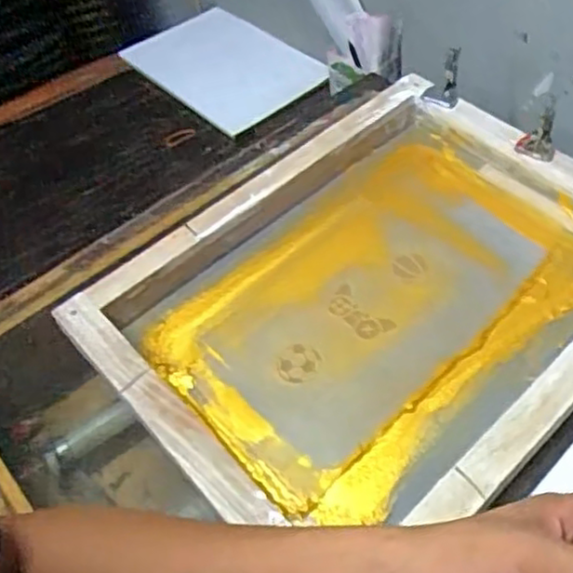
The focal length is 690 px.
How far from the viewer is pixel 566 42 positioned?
0.721 m

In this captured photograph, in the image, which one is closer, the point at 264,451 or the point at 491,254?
the point at 264,451

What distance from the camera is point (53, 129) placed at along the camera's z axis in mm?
1059

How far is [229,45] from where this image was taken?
1181 mm

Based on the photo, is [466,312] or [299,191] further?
[299,191]

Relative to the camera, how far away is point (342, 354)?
590 mm

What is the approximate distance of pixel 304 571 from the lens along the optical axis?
0.377 meters

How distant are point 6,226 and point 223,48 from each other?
0.477 m

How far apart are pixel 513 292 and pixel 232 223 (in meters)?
0.268

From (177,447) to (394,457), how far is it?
161mm

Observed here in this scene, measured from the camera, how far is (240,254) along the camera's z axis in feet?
2.190

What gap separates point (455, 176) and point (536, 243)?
111 mm

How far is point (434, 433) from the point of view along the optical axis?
53.4cm

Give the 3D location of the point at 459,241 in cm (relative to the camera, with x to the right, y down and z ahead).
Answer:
(16.5, -4.3, 64.5)

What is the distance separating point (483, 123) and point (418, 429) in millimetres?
342

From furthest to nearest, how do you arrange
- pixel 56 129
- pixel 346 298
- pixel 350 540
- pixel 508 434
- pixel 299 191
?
pixel 56 129 > pixel 299 191 > pixel 346 298 > pixel 508 434 > pixel 350 540

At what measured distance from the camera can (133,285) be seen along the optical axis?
2.042ft

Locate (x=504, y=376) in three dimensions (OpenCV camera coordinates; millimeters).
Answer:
(178, 73, 558)

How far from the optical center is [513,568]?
1.102 feet

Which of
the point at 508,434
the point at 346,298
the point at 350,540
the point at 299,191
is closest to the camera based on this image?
the point at 350,540

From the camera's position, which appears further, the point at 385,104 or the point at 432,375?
the point at 385,104

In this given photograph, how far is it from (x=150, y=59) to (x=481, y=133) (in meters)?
0.668

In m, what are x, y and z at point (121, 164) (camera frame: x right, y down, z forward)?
(-0.239, -0.179, 1.008)
